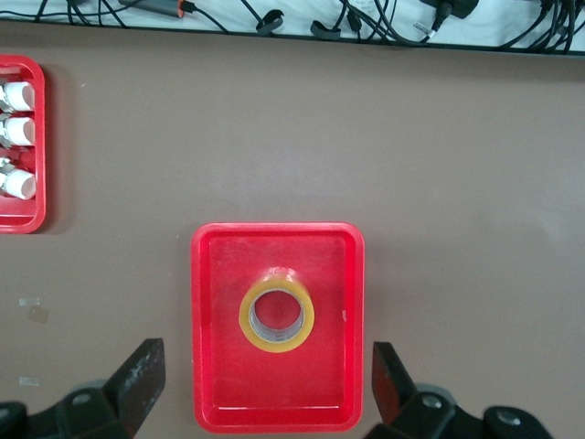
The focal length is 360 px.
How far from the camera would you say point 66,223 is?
56.4 centimetres

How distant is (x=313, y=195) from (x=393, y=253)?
0.161m

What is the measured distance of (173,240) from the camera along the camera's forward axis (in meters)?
0.568

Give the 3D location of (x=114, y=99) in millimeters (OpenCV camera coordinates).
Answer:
(-286, -193, 556)

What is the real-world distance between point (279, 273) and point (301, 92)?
0.290m

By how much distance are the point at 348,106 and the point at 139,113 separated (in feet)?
1.092

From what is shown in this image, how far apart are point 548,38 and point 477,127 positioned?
174mm

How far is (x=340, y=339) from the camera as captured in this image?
1.902ft

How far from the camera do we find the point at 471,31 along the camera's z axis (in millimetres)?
561

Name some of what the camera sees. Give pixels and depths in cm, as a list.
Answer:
- tape [277, 318]: 57.6 cm
- tray [211, 274]: 57.1 cm

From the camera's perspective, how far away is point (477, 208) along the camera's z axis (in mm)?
574

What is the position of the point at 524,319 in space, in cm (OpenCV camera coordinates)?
(38.2, 16.4, 58.3)

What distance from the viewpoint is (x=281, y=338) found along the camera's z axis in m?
0.537

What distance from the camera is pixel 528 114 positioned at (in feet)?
1.867

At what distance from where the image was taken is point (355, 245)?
0.548 meters
